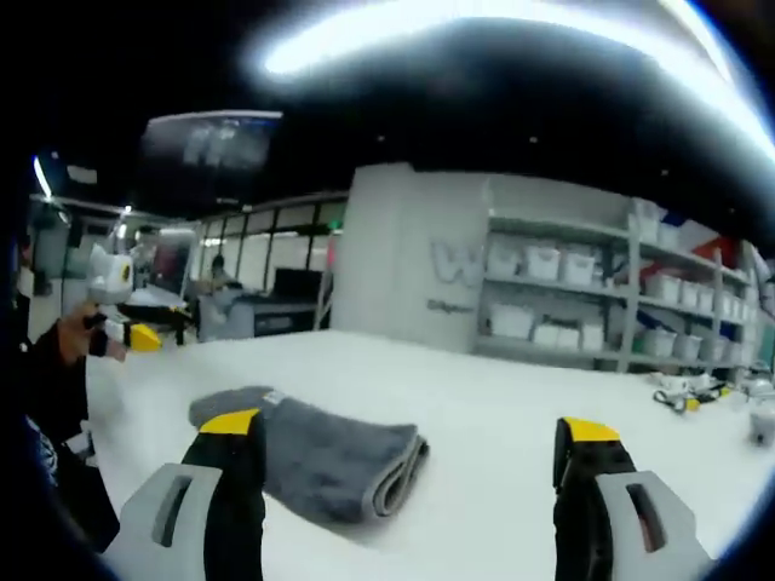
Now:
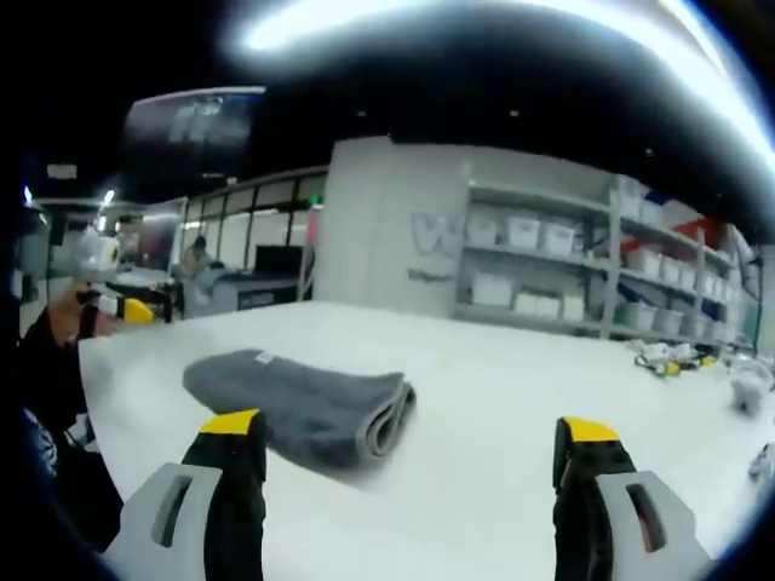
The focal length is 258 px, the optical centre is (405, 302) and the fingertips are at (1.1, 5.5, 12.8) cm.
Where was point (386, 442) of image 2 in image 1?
[394, 502]
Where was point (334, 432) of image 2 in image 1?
[343, 489]
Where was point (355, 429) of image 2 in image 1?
[363, 490]
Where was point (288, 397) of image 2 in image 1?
[297, 445]
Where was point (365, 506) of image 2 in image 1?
[370, 564]
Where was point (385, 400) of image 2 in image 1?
[396, 456]
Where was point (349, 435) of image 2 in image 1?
[356, 495]
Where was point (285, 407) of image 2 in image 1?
[293, 456]
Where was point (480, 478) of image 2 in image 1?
[489, 539]
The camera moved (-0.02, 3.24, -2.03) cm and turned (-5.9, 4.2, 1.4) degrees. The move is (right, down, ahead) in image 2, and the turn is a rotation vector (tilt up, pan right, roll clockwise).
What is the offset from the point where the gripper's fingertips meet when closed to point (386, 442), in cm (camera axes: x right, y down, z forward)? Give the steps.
Match in image 1: (394, 502)
Lens distortion: too large to triangulate
Estimated depth ~ 24.8 cm
Right of the camera ~ -2.0 cm
Down from the camera ~ 15.1 cm
From the fingertips = (right, down, depth) - fingertips = (-2.0, 15.1, 24.8) - (1.1, 5.5, 12.8) = (-3.1, 9.6, 12.0) cm
Would closing now pinch that exact spot? no
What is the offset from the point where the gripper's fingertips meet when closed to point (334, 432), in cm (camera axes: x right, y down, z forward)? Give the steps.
Match in image 1: (343, 489)
Lens distortion: too large to triangulate
Estimated depth ~ 23.4 cm
Right of the camera ~ -7.3 cm
Down from the camera ~ 13.4 cm
From the fingertips = (right, down, depth) - fingertips = (-7.3, 13.4, 23.4) - (1.1, 5.5, 12.8) = (-8.4, 7.9, 10.6) cm
Would closing now pinch that exact spot? no
